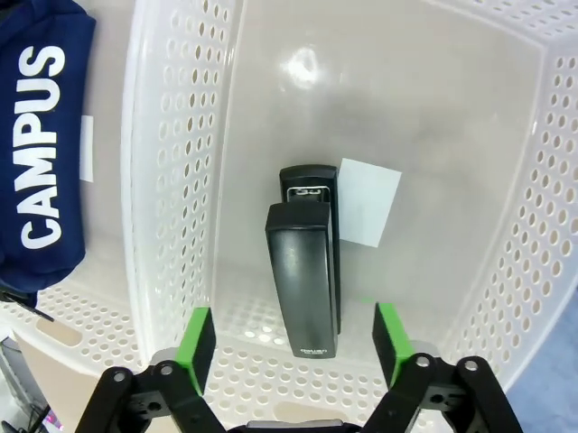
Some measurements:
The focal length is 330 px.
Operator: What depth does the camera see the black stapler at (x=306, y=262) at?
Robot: 14.7 cm.
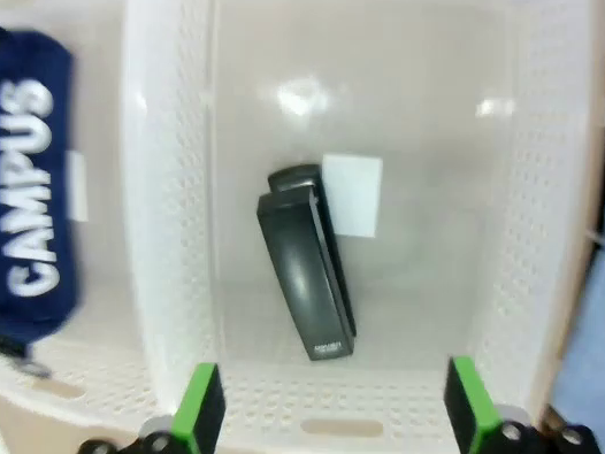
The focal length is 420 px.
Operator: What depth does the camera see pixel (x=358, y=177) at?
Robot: 25.2 cm.
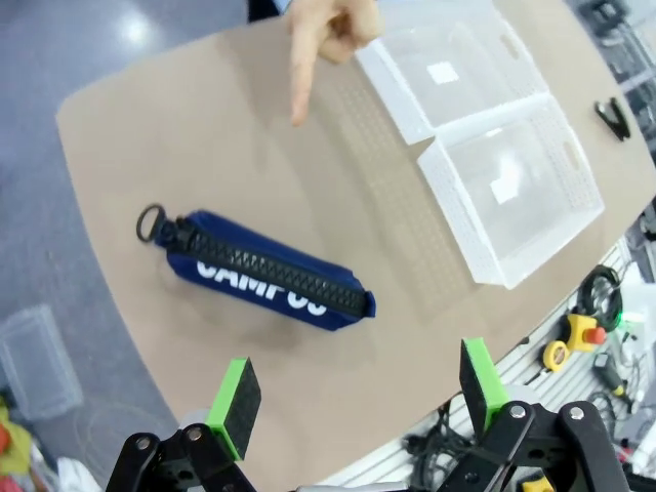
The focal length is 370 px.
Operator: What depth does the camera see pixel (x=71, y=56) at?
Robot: 118.6 cm.
